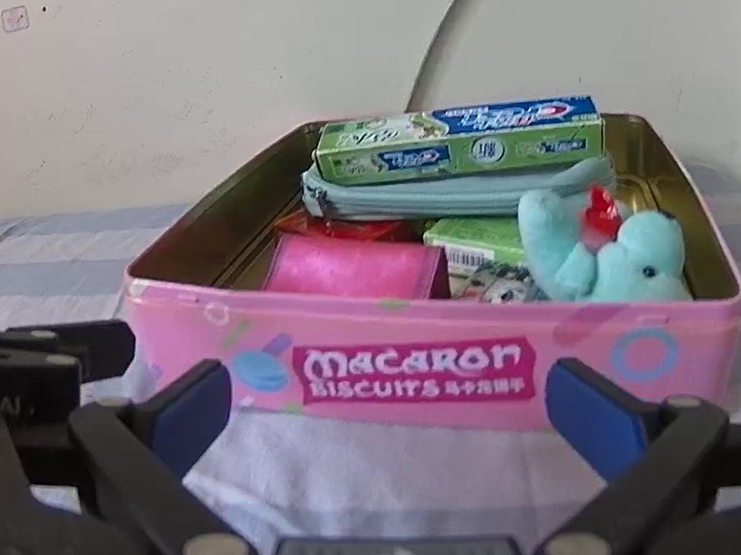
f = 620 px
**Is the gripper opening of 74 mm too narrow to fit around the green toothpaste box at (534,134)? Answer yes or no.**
no

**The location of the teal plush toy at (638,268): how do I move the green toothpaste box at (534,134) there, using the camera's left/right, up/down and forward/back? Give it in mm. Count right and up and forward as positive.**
19, -79, -131

